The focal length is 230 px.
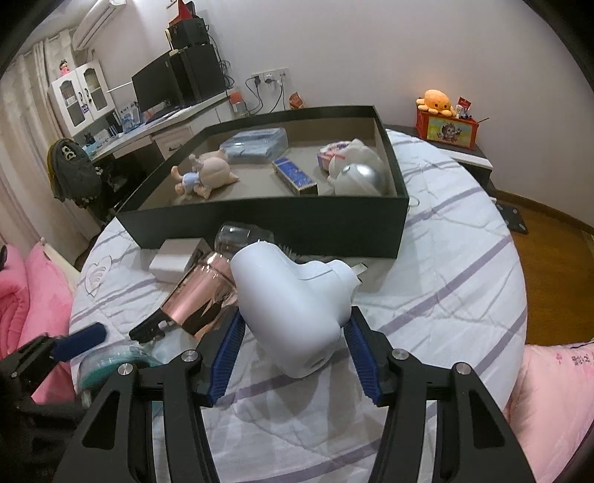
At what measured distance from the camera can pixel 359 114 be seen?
0.27 m

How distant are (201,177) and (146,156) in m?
2.30

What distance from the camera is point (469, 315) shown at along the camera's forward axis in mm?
116

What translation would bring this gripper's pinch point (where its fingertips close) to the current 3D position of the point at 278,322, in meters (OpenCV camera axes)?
(-0.007, -0.011, -0.044)

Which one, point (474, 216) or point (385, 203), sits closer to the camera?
point (385, 203)

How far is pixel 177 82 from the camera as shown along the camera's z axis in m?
0.89

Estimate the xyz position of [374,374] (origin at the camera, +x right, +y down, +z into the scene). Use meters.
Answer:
(0.028, 0.042, 0.069)

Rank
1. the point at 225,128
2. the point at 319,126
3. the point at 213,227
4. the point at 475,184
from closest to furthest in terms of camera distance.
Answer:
the point at 213,227 → the point at 475,184 → the point at 319,126 → the point at 225,128

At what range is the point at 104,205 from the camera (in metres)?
1.42

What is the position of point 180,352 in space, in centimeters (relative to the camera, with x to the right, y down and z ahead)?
(-8.1, 7.0, 14.1)

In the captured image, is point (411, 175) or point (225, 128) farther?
point (225, 128)

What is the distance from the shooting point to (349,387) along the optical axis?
10.9cm

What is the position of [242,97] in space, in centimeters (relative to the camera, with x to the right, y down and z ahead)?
(-33.1, -103.0, 122.3)

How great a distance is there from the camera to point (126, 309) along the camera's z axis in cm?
17.4

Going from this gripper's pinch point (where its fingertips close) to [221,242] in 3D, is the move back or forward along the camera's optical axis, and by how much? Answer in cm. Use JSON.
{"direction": "forward", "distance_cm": 2.0}

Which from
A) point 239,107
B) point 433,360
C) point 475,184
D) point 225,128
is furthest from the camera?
point 239,107

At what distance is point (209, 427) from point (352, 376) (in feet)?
0.30

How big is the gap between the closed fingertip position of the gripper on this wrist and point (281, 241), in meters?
0.06

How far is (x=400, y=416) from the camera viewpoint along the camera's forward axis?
4.7cm

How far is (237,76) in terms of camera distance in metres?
1.11

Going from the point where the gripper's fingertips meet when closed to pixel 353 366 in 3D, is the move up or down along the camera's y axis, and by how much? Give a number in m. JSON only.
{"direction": "down", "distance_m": 0.027}

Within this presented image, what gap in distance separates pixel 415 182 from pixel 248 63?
1.43 metres

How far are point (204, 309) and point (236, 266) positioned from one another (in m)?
0.04

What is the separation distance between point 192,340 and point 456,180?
0.31 metres

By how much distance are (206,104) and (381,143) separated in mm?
1177

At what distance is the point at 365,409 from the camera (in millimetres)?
99

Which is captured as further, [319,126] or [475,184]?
[319,126]
